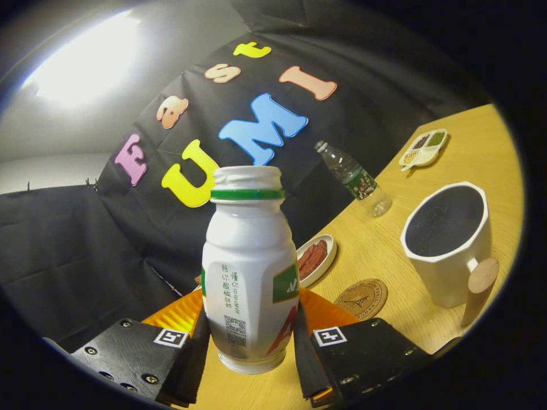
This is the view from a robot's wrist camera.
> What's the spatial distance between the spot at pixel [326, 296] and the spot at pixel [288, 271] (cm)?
Roughly 20.1 centimeters in a straight line.
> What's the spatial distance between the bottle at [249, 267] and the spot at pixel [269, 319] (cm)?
Roughly 3.7 centimeters in a straight line.
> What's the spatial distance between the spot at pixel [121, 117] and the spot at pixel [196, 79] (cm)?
Roughly 76.5 centimeters in a straight line.
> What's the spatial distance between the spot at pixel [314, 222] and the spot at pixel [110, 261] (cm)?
Roughly 100.5 centimeters in a straight line.
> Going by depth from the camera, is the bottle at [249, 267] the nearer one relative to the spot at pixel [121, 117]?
yes
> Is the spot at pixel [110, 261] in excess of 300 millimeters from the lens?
yes
